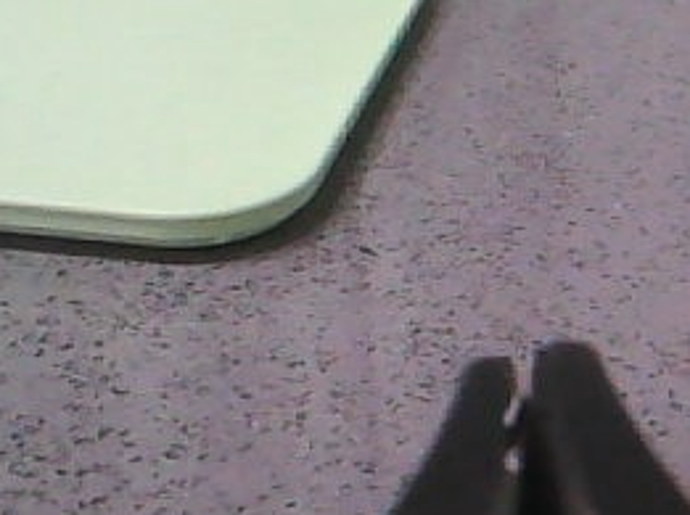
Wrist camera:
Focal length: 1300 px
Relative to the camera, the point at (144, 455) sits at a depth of 271 millimeters.
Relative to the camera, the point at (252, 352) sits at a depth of 301 millimeters.
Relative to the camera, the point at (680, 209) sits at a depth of 358 millimeters.
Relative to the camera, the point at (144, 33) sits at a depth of 477 millimeters.
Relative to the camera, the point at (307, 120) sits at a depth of 406 millimeters.
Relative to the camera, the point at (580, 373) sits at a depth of 109 millimeters.
